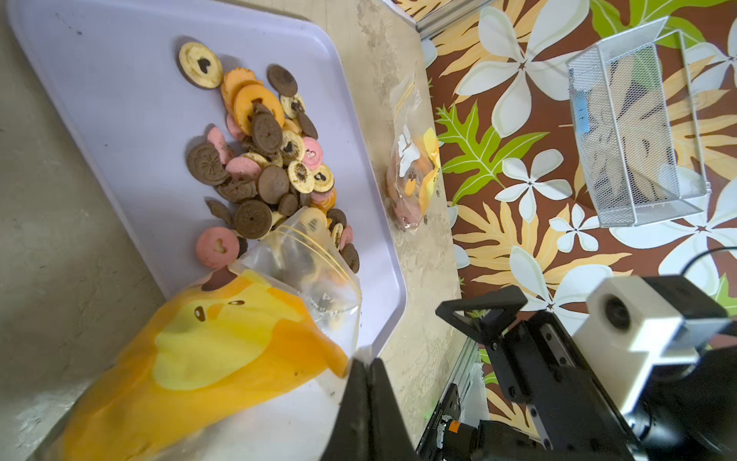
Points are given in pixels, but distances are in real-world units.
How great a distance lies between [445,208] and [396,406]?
1.940 feet

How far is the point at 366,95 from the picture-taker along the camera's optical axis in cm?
39.2

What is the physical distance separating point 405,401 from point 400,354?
72 mm

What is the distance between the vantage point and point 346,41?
0.364 m

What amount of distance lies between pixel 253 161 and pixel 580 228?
2.096 ft

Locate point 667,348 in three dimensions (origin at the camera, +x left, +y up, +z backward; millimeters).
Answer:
(-168, -63, -144)

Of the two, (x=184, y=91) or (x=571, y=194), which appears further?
(x=571, y=194)

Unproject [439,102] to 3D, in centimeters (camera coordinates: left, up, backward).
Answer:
(-18.5, 29.8, -65.8)

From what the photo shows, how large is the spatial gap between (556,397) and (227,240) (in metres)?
0.274

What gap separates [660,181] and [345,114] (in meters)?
0.569

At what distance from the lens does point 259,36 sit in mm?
249

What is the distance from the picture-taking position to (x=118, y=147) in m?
0.163

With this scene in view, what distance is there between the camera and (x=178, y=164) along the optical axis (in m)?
0.188

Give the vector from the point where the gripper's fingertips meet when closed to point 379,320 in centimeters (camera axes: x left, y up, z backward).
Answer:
(-1.8, -7.3, -27.3)

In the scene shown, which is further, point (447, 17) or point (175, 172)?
point (447, 17)

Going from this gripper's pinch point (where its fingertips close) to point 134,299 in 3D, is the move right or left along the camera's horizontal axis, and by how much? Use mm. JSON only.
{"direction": "left", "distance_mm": 150}

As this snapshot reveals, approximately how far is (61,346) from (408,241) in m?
0.403

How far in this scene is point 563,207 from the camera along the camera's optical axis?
554mm

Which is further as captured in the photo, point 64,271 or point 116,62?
point 116,62

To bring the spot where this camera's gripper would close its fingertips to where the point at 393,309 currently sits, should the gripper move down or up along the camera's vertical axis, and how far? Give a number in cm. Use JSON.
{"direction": "down", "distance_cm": 6.7}

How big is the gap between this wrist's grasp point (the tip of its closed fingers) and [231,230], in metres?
0.161

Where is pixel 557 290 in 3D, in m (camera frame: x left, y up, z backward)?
(-0.438, -0.134, -0.593)

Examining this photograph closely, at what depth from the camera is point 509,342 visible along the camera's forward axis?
247 mm

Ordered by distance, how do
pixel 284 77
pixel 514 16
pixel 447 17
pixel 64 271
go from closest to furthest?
pixel 64 271, pixel 284 77, pixel 514 16, pixel 447 17

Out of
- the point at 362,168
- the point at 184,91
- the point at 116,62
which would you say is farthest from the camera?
the point at 362,168

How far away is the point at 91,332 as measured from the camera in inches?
5.90

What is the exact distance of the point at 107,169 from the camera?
15.8cm
